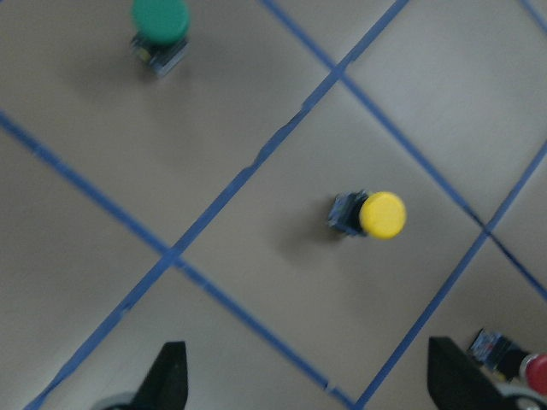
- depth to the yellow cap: 30 centimeters.
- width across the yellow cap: 4 centimeters.
